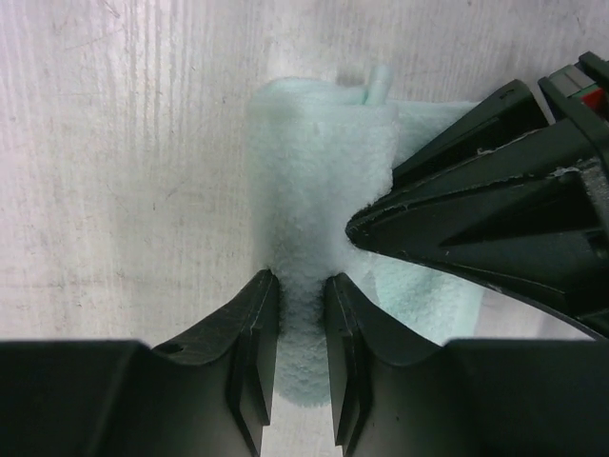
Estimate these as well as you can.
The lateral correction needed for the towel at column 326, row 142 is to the right.
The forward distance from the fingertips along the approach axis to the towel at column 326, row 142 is 0.7 in.
